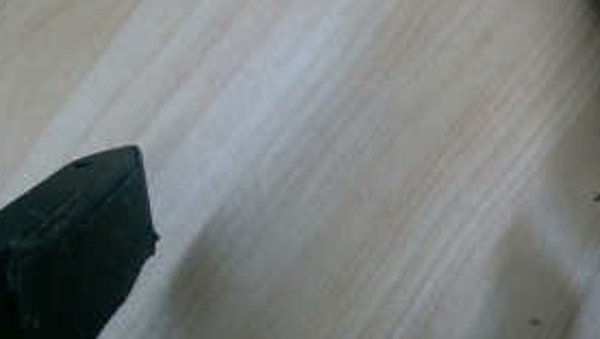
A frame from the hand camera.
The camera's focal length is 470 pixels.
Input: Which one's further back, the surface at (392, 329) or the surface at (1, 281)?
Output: surface at (392, 329)
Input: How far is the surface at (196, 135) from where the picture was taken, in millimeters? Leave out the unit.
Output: 119
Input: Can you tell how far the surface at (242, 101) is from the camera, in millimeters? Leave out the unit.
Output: 122
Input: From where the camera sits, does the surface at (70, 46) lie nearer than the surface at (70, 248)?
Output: no
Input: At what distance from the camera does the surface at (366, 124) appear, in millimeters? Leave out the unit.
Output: 117
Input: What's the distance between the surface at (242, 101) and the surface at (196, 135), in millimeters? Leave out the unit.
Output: 14
